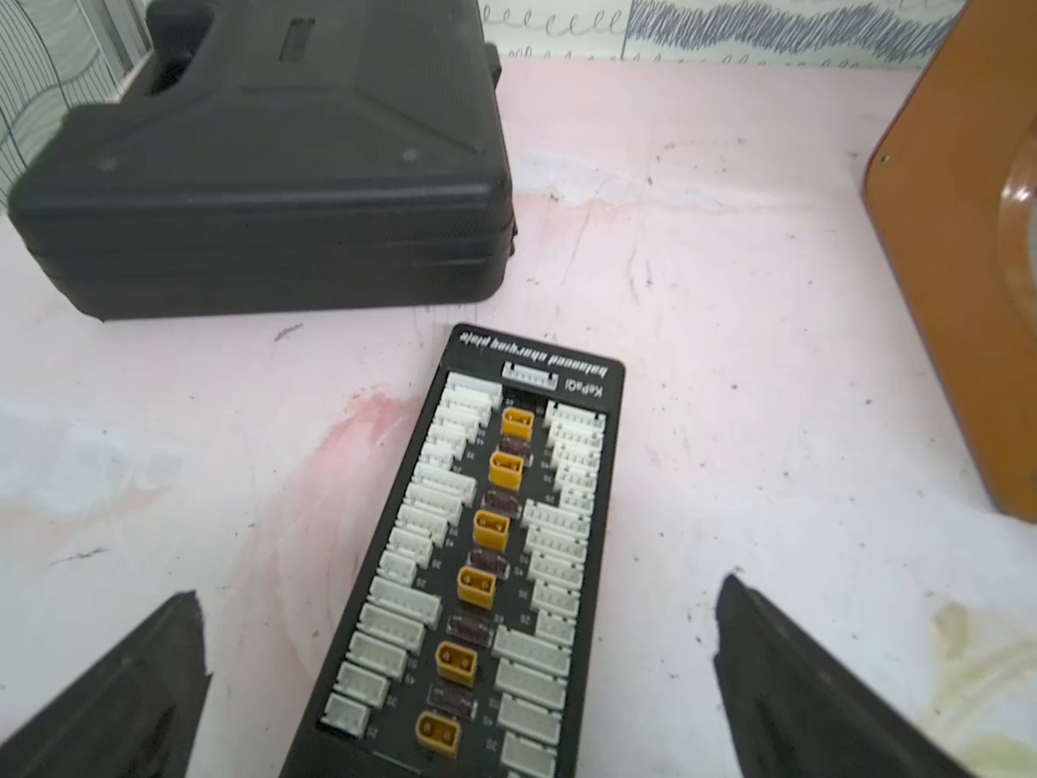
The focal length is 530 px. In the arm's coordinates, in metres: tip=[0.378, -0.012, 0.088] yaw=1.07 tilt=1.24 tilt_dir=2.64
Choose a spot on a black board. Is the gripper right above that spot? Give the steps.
Black board: pixel (480, 574)
Going straight down, the gripper lands at: (466, 694)
Error right in the picture: about 0.004 m
Error up in the picture: about 0.026 m
Picture right, in the arm's axes = (cos(yaw), sin(yaw)) = (cos(1.07), sin(1.07)) = (0.480, 0.877)
Picture up, in the arm's axes = (-sin(yaw), cos(yaw)) = (-0.877, 0.480)
Move = error right * picture right + error up * picture up = 0.004 * (0.480, 0.877) + 0.026 * (-0.877, 0.480) = (-0.021, 0.016) m
New position = tip + move = (0.378, -0.012) + (-0.021, 0.016) = (0.357, 0.004) m
Distance to move = sqrt((-0.021)^2 + 0.016^2) = 0.026 m
Lined up (within 0.02 m)? 0.026 >= 0.02, so no
